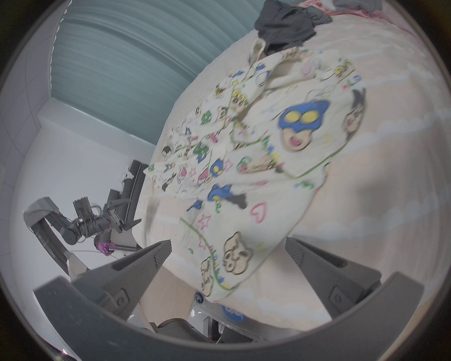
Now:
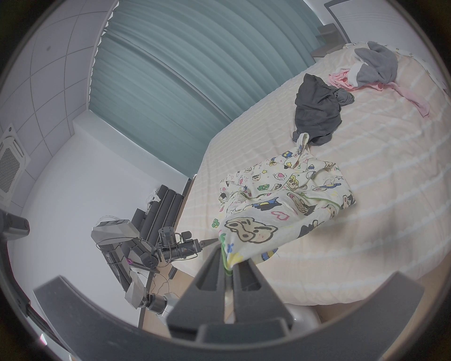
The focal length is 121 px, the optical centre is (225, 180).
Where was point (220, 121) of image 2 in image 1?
[186, 79]
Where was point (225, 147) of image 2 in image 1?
[184, 101]
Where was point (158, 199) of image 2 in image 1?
[132, 176]
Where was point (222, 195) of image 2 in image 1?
[165, 149]
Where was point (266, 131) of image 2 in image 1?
[223, 68]
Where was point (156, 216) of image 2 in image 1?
[131, 193]
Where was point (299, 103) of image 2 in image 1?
[259, 25]
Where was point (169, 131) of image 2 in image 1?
[132, 99]
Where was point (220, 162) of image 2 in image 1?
[177, 117]
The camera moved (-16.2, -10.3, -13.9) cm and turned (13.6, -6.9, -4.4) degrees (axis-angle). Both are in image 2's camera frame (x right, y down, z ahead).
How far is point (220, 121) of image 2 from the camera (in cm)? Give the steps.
Match in image 1: (186, 79)
Lens distortion: too large to triangulate
Estimated depth ≈ 164.3 cm
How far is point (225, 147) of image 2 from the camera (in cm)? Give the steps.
Match in image 1: (184, 101)
Lens distortion: too large to triangulate
Estimated depth ≈ 105.3 cm
